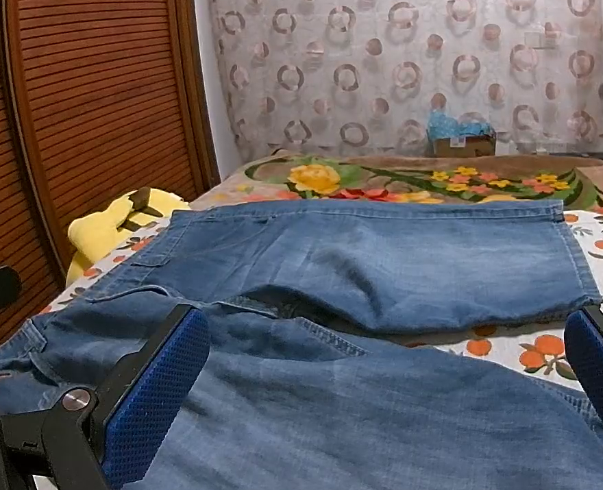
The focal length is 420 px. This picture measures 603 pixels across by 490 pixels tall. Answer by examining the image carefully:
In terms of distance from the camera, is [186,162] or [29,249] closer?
[29,249]

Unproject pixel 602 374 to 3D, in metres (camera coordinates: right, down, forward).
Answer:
(0.073, 0.036, 0.086)

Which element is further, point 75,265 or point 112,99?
point 112,99

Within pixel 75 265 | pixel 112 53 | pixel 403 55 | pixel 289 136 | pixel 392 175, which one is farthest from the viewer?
pixel 289 136

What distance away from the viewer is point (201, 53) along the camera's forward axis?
2.303 meters

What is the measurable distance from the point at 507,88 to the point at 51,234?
2032mm

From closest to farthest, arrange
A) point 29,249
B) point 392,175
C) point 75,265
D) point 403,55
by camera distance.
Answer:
point 75,265
point 29,249
point 392,175
point 403,55

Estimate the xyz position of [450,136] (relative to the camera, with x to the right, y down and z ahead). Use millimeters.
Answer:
(696, -507, 1889)

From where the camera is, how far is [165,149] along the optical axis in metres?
1.423

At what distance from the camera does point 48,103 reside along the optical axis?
0.936 metres

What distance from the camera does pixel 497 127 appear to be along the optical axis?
1949mm

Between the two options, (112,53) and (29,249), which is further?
(112,53)

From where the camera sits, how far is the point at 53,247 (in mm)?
999

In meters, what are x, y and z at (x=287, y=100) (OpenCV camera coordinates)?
(-0.094, -0.791, 2.289)

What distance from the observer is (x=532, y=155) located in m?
1.360

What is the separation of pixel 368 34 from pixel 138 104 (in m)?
1.286

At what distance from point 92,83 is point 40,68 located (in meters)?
0.197

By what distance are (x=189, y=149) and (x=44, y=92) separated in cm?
68.5

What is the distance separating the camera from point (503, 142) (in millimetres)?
1954

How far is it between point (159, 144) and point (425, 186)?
88.8 centimetres

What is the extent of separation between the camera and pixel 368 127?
7.193ft

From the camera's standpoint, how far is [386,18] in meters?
1.920

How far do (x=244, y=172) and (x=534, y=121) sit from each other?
57.55 inches
